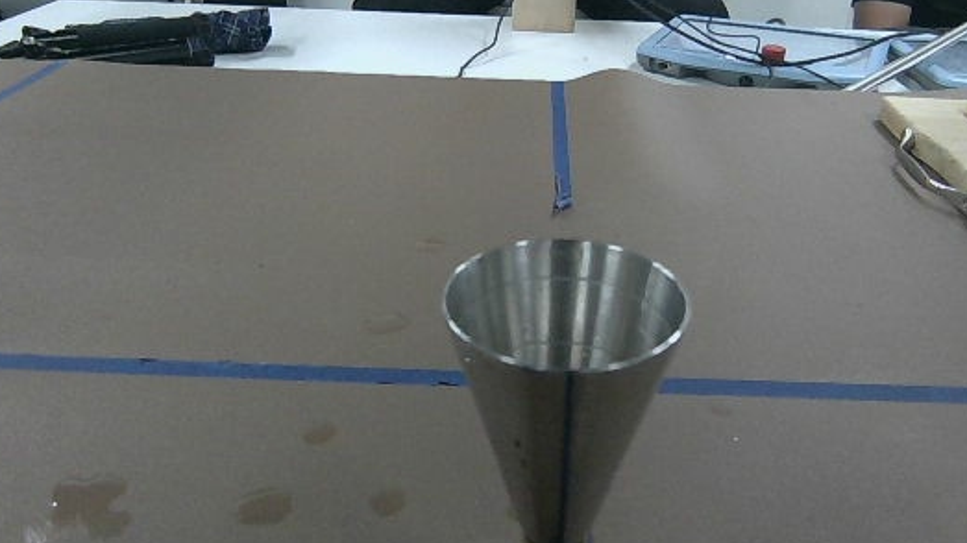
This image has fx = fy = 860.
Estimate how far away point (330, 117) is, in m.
0.603
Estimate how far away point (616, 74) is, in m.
0.693
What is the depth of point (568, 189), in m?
0.503
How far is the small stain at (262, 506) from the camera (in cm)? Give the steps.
Physical size ≈ 1.6 cm
Edge pixels: (239, 506), (291, 506)
Size in pixels = 291 − 239 = 52 px
Distance = focal length × physical size / size in pixels = 860 × 1.6 / 52 = 26.5 cm
